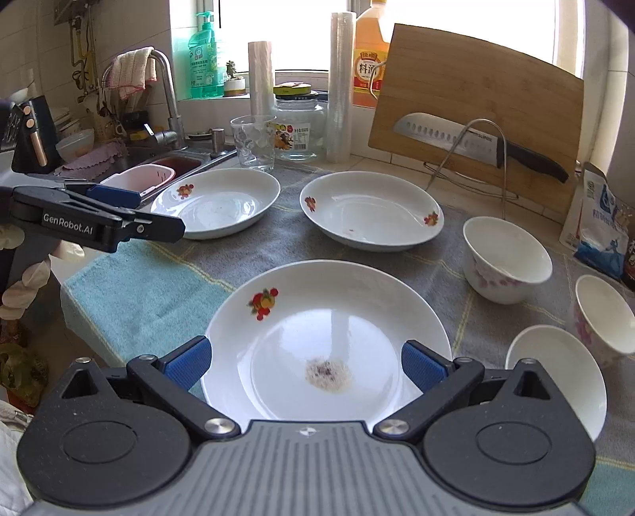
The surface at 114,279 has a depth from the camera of 30.3 centimeters.
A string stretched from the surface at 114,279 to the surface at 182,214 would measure 13.8 centimeters.
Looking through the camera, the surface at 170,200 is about 39.5 centimeters away.
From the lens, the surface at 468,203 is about 44.0 centimeters away.
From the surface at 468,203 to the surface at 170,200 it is 47.7 centimeters.
